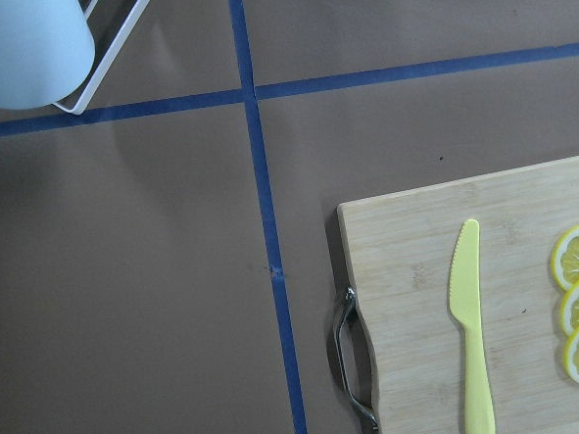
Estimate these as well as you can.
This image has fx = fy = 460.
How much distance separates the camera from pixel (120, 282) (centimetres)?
Approximately 33.1cm.
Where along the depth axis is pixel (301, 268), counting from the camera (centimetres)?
Approximately 34.2cm.
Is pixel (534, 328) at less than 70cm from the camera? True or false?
True.
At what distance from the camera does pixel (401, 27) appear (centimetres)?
Approximately 33.6cm.
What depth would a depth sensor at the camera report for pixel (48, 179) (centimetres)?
Approximately 32.2cm.
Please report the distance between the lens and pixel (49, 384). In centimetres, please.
Approximately 33.1cm.
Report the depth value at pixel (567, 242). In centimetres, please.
Approximately 33.9cm.
